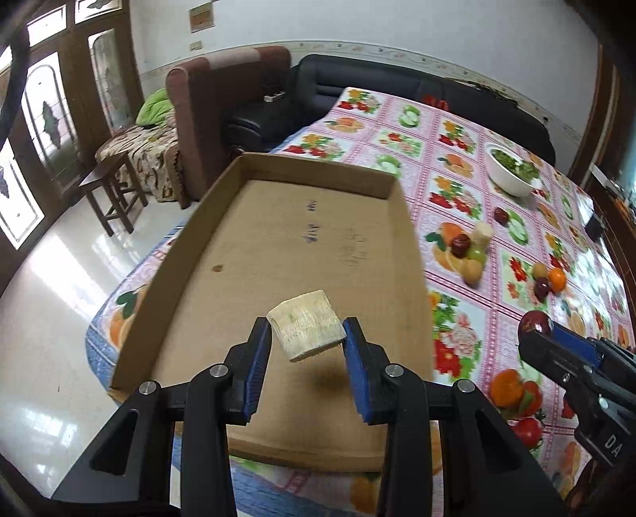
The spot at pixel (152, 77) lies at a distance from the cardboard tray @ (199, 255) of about 3204mm.
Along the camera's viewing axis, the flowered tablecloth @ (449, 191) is 333mm out.
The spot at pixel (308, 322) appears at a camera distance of 109mm.
